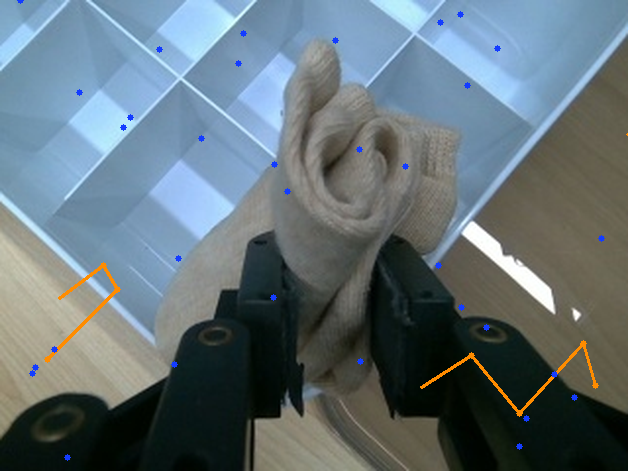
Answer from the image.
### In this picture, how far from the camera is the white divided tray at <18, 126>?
approximately 19.9 cm

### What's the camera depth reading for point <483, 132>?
approximately 20.3 cm

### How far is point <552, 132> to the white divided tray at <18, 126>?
approximately 27.5 cm

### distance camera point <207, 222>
approximately 22.1 cm

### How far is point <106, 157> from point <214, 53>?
approximately 6.5 cm

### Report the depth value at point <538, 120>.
approximately 17.4 cm

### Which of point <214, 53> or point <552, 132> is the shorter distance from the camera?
point <214, 53>

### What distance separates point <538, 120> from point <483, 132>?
approximately 3.1 cm

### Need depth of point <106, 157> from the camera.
approximately 17.2 cm

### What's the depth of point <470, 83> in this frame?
approximately 18.4 cm

